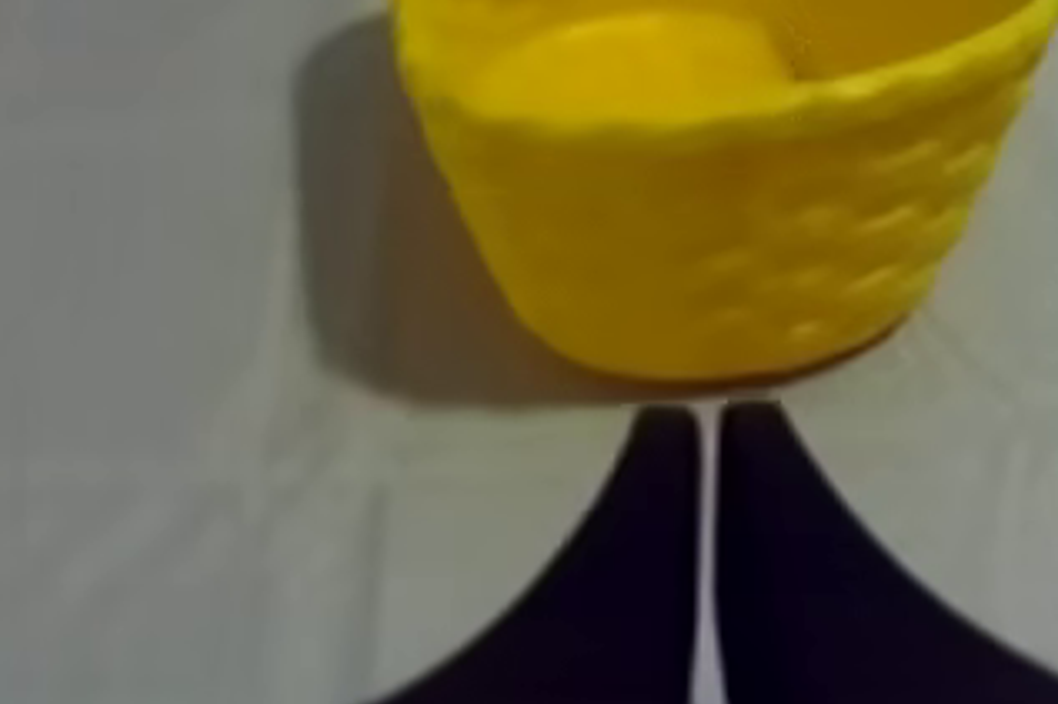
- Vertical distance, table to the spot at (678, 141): 106 millimeters
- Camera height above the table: 298 millimeters
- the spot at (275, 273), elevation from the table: 0 millimeters
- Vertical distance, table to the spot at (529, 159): 99 millimeters
